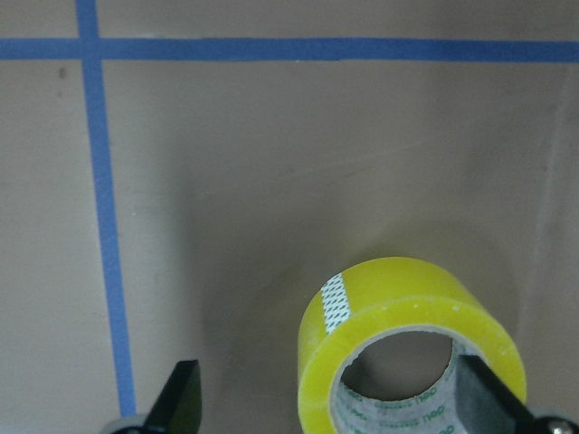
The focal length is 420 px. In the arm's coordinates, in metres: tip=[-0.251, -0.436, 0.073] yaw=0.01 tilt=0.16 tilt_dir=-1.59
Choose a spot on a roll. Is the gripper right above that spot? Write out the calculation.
Roll: at (383, 297)
Spot straight below the gripper: (315, 293)
Offset right in the image ≈ 0.030 m
Offset up in the image ≈ 0.012 m
Image right, in the arm's axes = (cos(yaw), sin(yaw)) = (cos(0.01), sin(0.01)) = (1.000, 0.010)
Image up, in the arm's axes = (-sin(yaw), cos(yaw)) = (-0.010, 1.000)
Move = offset right × image right + offset up × image up = 0.030 × (1.000, 0.010) + 0.012 × (-0.010, 1.000) = (0.030, 0.012) m
Target = tip + move = (-0.251, -0.436) + (0.030, 0.012) = (-0.221, -0.424) m
Length of the move = √(0.030² + 0.012²) = 0.032 m
Lined up (within 0.02 m)? 0.032 ≥ 0.02, so no
